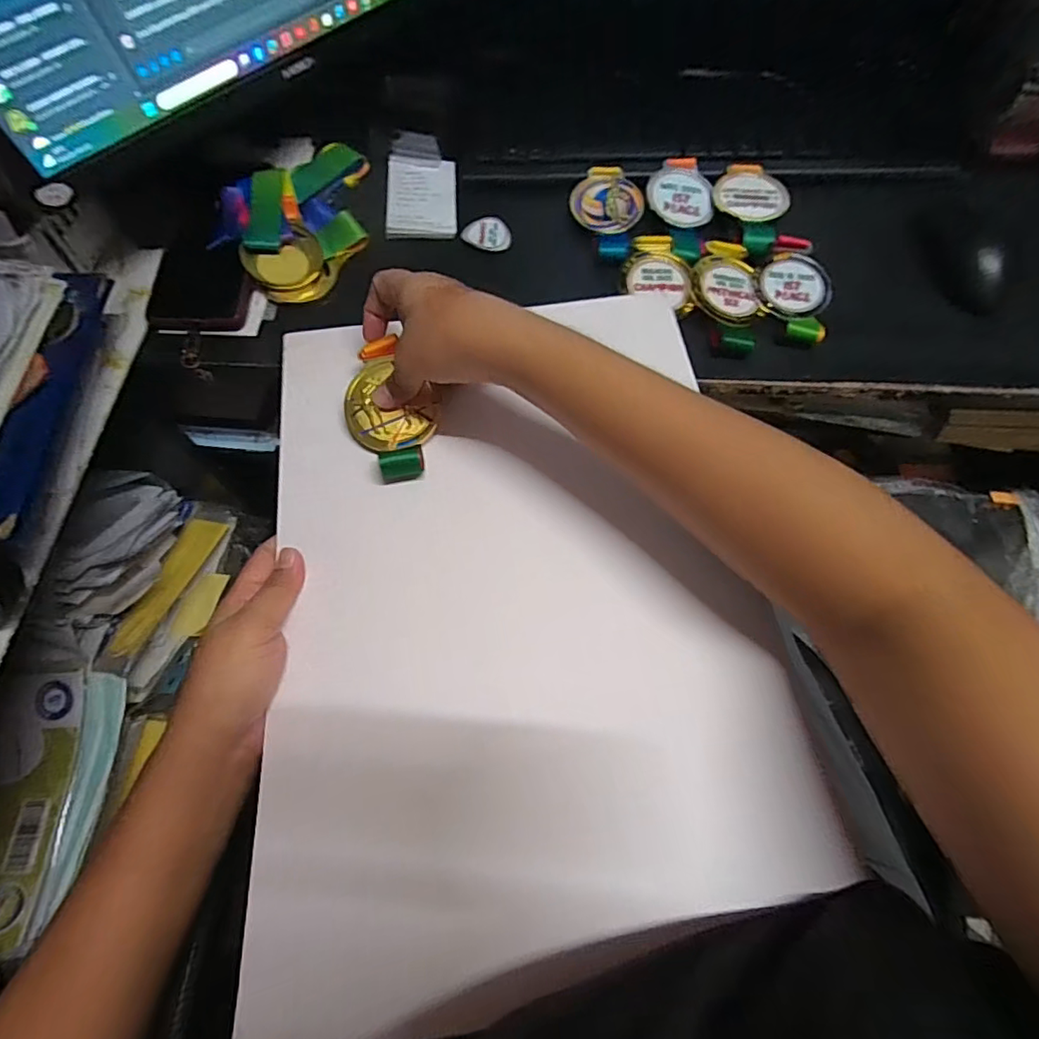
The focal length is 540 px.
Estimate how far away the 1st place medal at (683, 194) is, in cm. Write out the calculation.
Opposite edges: (679, 158), (679, 229)
True span ≈ 6.3 cm
Span in the image = 229 − 158 = 71 px
Distance = focal length × true span / span in the image = 540 × 6.3 / 71 = 47.9 cm
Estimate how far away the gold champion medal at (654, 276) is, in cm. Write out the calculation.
Opposite edges: (672, 237), (672, 308)
True span ≈ 5.7 cm
Span in the image = 308 − 237 = 71 px
Distance = focal length × true span / span in the image = 540 × 5.7 / 71 = 43.4 cm
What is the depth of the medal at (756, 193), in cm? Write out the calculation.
Opposite edges: (711, 194), (790, 194)
True span ≈ 6.8 cm
Span in the image = 790 − 711 = 79 px
Distance = focal length × true span / span in the image = 540 × 6.8 / 79 = 46.5 cm
